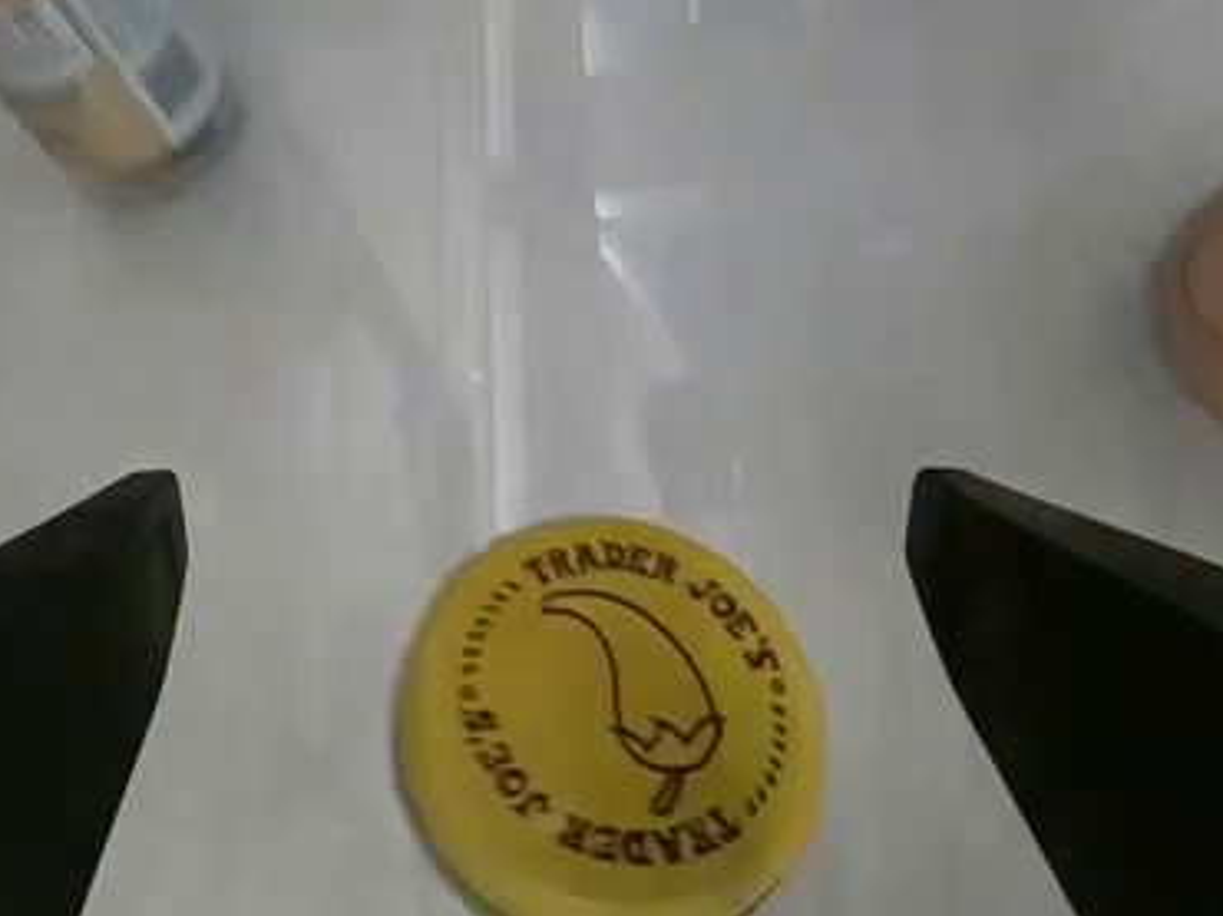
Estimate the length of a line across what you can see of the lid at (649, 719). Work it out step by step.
Actual size ≈ 4.8 cm
Opposite edges: (398, 719), (821, 719)
Apparent size = 821 - 398 = 423 px
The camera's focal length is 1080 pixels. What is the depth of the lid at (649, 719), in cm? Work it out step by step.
Distance from the camera = focal length * actual size / apparent size = 1080 * 4.8 / 423 = 12.3 cm
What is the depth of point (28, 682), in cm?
7.5
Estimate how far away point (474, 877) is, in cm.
11.2
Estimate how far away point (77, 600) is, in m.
0.081
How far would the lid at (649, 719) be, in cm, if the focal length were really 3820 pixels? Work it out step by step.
Distance from the camera = focal length * actual size / apparent size = 3820 * 4.8 / 423 = 43.3 cm
